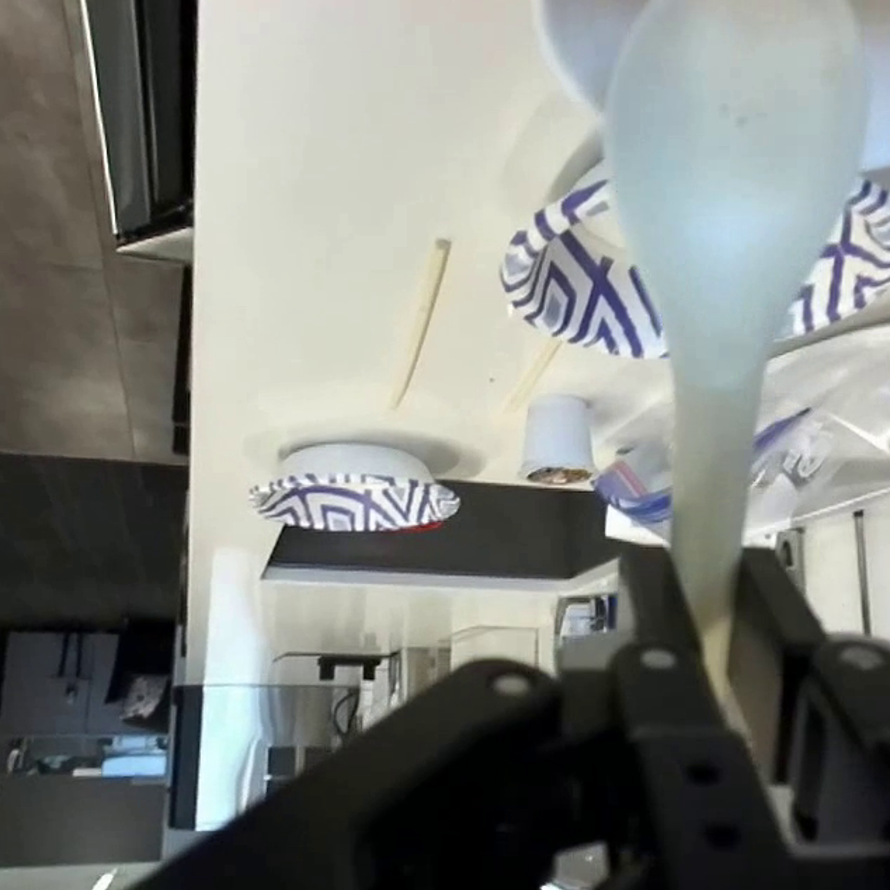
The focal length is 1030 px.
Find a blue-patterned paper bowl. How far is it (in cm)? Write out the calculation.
Location: (353, 486)
Endpoints: (253, 487), (447, 487)
Size in pixels = 447 - 253 = 194 px
Actual size ≈ 13.1 cm
Depth = focal length · actual size / size in pixels = 1030 · 13.1 / 194 = 69.6 cm
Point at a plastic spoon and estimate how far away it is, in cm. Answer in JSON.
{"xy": [739, 79], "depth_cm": 16.4}
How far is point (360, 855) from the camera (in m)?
0.09
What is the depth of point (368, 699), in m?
2.55
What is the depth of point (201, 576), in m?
1.27
